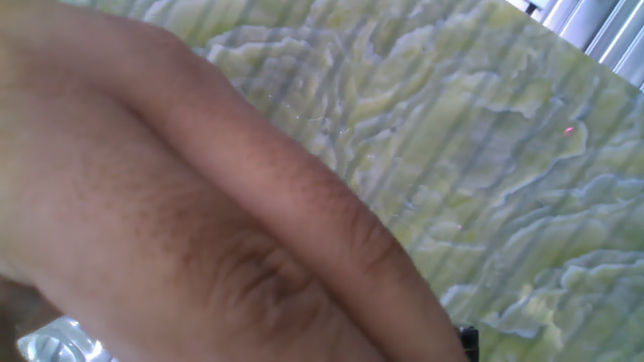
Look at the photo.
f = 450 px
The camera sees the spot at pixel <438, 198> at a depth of 55.8 centimeters.
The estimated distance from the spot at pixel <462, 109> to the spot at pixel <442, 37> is 8.6 centimeters.
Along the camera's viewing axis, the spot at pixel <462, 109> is 53.9 centimeters out.
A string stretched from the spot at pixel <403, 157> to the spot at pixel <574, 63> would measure 22.2 centimeters.
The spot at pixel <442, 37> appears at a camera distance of 52.5 centimeters.
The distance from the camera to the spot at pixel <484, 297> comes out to 57.7 centimeters.
